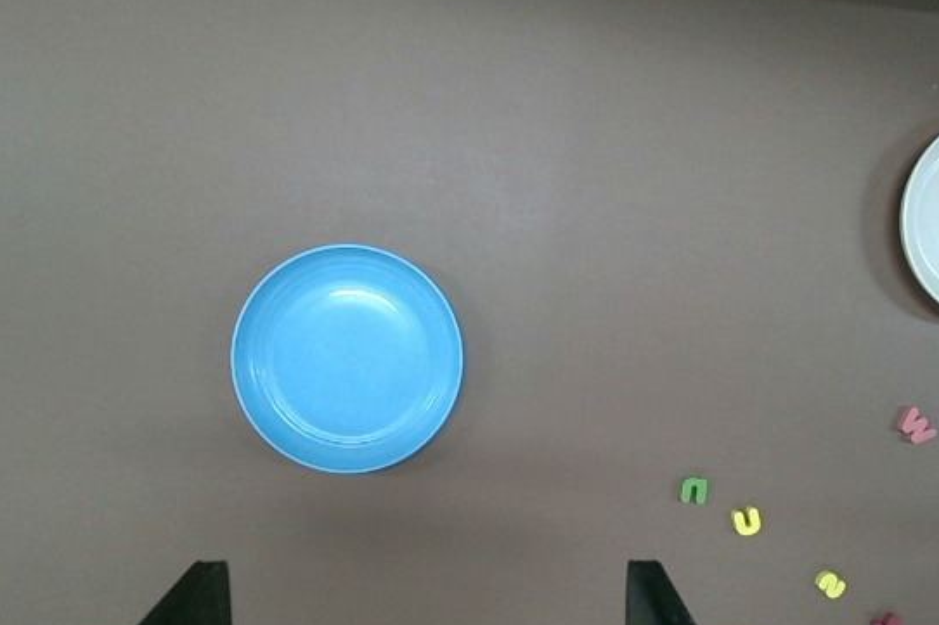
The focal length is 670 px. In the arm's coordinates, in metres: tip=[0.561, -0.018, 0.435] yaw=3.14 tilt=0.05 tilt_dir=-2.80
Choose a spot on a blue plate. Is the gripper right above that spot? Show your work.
Blue plate: at (347, 338)
Going straight down, the gripper lands at: (439, 357)
Offset right in the image ≈ -0.080 m
Offset up in the image ≈ 0.019 m
Image right, in the arm's axes = (cos(yaw), sin(yaw)) = (cos(3.14), sin(3.14)) = (-1.000, 0.002)
Image up, in the arm's axes = (-sin(yaw), cos(yaw)) = (-0.002, -1.000)
Move = offset right * image right + offset up * image up = -0.080 * (-1.000, 0.002) + 0.019 * (-0.002, -1.000) = (0.080, -0.019) m
Target = tip + move = (0.561, -0.018) + (0.080, -0.019) = (0.641, -0.037) m
Distance to move = sqrt(0.080^2 + (-0.019)^2) = 0.082 m
Lined up (within 0.02 m)? 0.082 >= 0.02, so no
